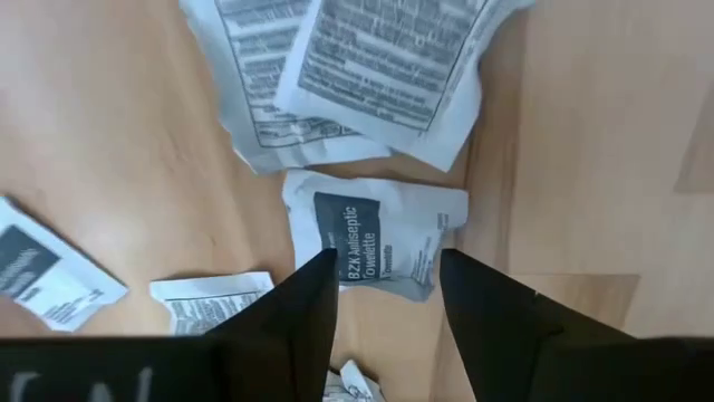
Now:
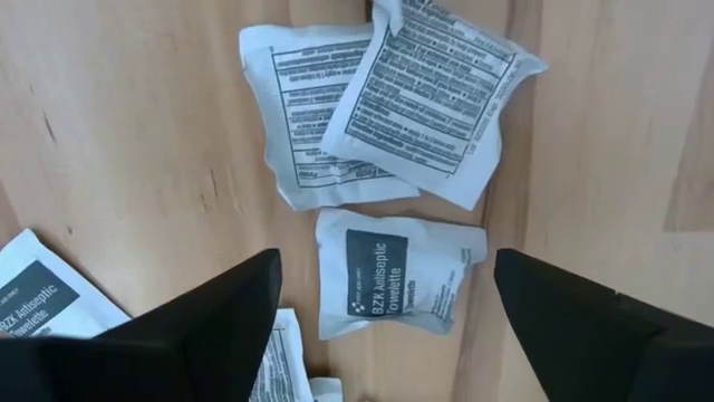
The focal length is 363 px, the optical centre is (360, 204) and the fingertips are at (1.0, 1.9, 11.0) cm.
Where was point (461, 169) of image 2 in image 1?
[435, 125]
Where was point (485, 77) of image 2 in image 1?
[459, 14]
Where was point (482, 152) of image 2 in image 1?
[458, 105]
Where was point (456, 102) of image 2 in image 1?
[424, 46]
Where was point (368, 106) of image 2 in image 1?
[321, 55]
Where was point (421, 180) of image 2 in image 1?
[390, 138]
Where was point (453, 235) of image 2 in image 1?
[430, 197]
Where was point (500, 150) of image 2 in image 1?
[479, 102]
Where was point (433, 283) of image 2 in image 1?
[410, 249]
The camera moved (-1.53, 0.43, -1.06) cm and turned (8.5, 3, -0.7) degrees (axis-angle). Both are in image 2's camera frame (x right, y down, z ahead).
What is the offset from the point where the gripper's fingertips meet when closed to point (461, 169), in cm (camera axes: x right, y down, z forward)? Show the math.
Same point in image 1: (435, 125)
Lens distortion: small
Corrected for the turn = (435, 125) rotated by (-8.5, -3, 0.7) degrees = (415, 181)
Shift in x = 415 - 461 = -46 px
Pixels from centre = 415 - 360 = 55 px
Depth = (focal length * move right - pixels from centre * move ahead) / shift = (363 * (-1.53) - 55 * (-1.06)) / (-46) = (-555.39 - (-58.3)) / (-46) = -497.09 / (-46) = 10.8 cm
Right of the camera = (x - centre x) * depth / focal length = (461 - 360) * 10.8 / 363 = 3.0 cm
Down from the camera = (y - centre y) * depth / focal length = (169 - 204) * 10.8 / 363 = -1.0 cm
From the fingertips = (right, down, depth) - fingertips = (3.0, -1.0, 10.8) - (1.0, 1.9, 11.0) = (2.0, -2.9, -0.2) cm
Between the fingers? no
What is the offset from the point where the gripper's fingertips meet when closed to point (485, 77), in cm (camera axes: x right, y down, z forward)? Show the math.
Same point in image 1: (459, 14)
Lens distortion: small
Corrected for the turn = (459, 14) rotated by (-8.5, -3, 0.7) degrees = (435, 81)
Shift in x = 435 - 485 = -50 px
Pixels from centre = 435 - 360 = 75 px
Depth = (focal length * move right - pixels from centre * move ahead) / shift = (363 * (-1.53) - 75 * (-1.06)) / (-50) = (-555.39 - (-79.5)) / (-50) = -475.89 / (-50) = 9.5 cm
Right of the camera = (x - centre x) * depth / focal length = (485 - 360) * 9.5 / 363 = 3.3 cm
Down from the camera = (y - centre y) * depth / focal length = (77 - 204) * 9.5 / 363 = -3.3 cm
From the fingertips = (right, down, depth) - fingertips = (3.3, -3.3, 9.5) - (1.0, 1.9, 11.0) = (2.3, -5.2, -1.5) cm
Between the fingers? no
